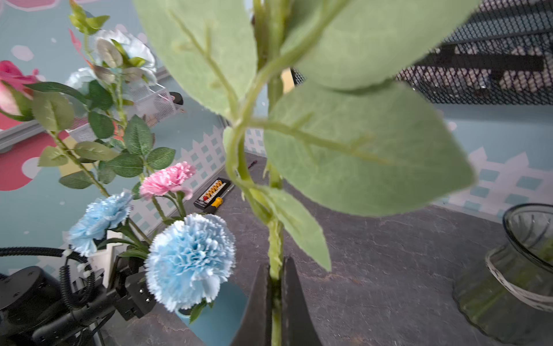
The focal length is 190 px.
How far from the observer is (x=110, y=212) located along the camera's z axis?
0.215 m

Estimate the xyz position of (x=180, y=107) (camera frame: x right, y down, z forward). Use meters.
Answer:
(-0.302, -0.184, 0.640)

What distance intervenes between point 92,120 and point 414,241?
25.61 inches

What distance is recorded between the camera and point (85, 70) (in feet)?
0.843

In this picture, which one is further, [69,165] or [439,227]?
[439,227]

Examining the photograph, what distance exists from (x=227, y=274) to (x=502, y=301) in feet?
1.410

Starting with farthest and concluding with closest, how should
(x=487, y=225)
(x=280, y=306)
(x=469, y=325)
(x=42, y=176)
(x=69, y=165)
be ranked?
(x=42, y=176), (x=487, y=225), (x=469, y=325), (x=69, y=165), (x=280, y=306)

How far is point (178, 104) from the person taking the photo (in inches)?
25.29

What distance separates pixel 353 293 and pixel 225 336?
0.910ft

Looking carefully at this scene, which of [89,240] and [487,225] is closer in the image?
[89,240]

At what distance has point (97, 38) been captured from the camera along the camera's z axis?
251 millimetres

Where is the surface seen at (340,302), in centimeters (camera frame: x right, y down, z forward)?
(14.5, 26.9, 41.3)

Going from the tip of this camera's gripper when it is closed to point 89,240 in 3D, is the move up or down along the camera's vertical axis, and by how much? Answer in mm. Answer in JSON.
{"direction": "down", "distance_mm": 24}

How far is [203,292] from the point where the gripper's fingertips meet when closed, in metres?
0.091

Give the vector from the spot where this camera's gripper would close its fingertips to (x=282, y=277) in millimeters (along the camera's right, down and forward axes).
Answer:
(4, -5, -9)

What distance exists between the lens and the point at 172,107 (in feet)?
2.019

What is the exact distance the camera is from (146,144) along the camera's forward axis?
0.271 metres

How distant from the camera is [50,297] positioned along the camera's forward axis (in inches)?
10.80

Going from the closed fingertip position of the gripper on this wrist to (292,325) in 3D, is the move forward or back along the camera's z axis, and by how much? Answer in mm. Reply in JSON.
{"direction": "back", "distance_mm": 32}

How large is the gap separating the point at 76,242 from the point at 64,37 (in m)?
0.594

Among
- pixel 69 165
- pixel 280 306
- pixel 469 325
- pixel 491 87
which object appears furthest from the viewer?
pixel 469 325

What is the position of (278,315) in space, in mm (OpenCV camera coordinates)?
(3, 59, 83)

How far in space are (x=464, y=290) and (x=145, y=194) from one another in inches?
21.83

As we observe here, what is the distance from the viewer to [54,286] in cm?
28.1

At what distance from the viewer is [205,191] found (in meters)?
0.803

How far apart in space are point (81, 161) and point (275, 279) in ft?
1.034

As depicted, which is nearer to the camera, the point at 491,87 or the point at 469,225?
the point at 491,87
